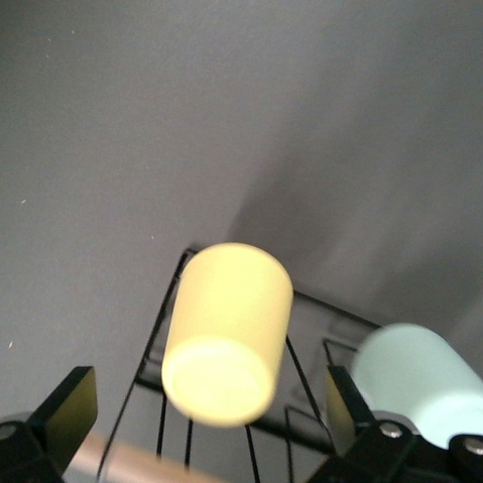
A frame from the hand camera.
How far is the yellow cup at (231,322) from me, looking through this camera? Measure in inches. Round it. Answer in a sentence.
Seen from the camera, the yellow cup at (231,322) lies at a depth of 8 inches.
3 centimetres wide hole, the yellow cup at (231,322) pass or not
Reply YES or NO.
NO
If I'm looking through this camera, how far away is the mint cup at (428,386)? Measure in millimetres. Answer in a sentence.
Relative to the camera, the mint cup at (428,386) sits at a depth of 209 millimetres.
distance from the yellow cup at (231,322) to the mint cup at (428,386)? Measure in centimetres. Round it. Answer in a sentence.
Measured in 3D, the distance from the yellow cup at (231,322) to the mint cup at (428,386) is 11 centimetres.
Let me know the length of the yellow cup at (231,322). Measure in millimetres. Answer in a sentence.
The estimated length of the yellow cup at (231,322) is 103 millimetres.
